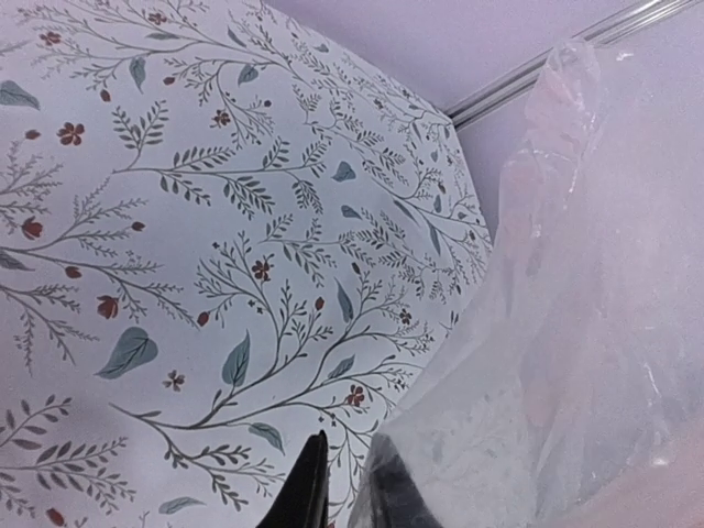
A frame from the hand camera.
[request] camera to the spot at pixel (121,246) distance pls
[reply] Its depth is about 16.9cm.
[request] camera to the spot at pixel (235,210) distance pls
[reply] Its depth is about 22.7cm.
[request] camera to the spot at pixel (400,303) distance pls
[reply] Its depth is about 31.3cm.
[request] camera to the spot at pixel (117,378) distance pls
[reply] Its depth is about 14.7cm.
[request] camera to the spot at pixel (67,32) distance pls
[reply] Its depth is about 16.8cm.
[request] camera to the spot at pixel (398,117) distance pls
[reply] Its depth is about 43.1cm.
